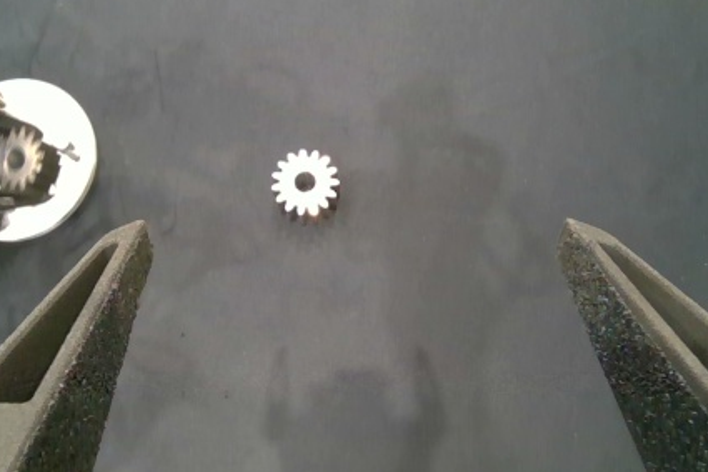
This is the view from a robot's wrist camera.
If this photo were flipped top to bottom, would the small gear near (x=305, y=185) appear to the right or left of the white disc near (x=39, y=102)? right
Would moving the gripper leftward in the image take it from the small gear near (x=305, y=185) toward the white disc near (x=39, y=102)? yes
